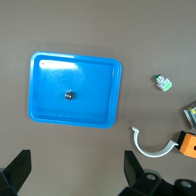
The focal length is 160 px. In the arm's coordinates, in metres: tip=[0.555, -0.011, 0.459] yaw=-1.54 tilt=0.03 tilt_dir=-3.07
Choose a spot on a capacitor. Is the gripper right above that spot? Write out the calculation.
Capacitor: pixel (69, 96)
Spot straight below the gripper: (84, 101)
Offset right in the image: about -0.055 m
Offset up in the image: about 0.027 m
Image right, in the arm's axes = (cos(yaw), sin(yaw)) = (cos(-1.54), sin(-1.54)) = (0.031, -1.000)
Image up, in the arm's axes = (-sin(yaw), cos(yaw)) = (1.000, 0.031)
Move = offset right * image right + offset up * image up = -0.055 * (0.031, -1.000) + 0.027 * (1.000, 0.031) = (0.025, 0.056) m
Target = tip + move = (0.555, -0.011) + (0.025, 0.056) = (0.580, 0.045) m
Distance to move = sqrt(0.025^2 + 0.056^2) = 0.061 m
Lined up (within 0.02 m)? 0.061 >= 0.02, so no
